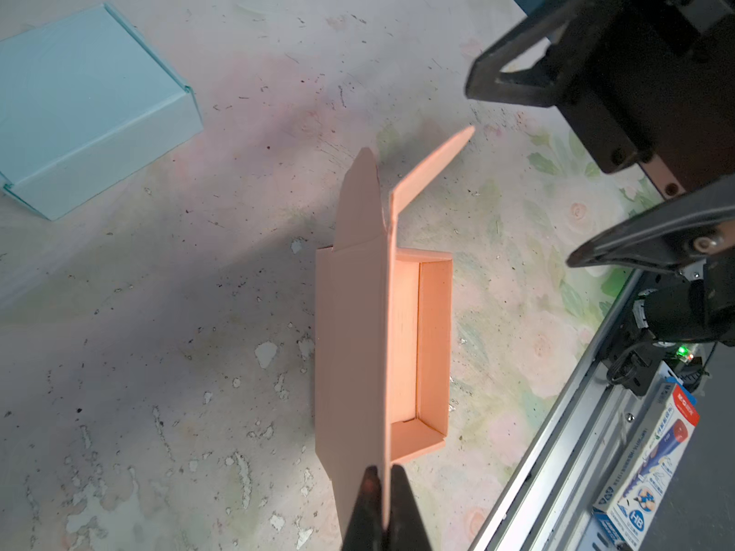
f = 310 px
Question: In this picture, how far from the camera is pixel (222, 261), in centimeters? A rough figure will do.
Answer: About 30 cm

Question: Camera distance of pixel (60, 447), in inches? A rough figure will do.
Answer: About 9 in

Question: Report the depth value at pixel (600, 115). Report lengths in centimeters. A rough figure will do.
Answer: About 16 cm

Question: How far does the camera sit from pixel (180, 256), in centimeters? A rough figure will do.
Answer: About 29 cm

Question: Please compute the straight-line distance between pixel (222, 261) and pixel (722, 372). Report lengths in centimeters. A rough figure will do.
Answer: About 65 cm

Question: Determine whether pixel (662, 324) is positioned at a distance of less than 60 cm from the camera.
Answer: Yes

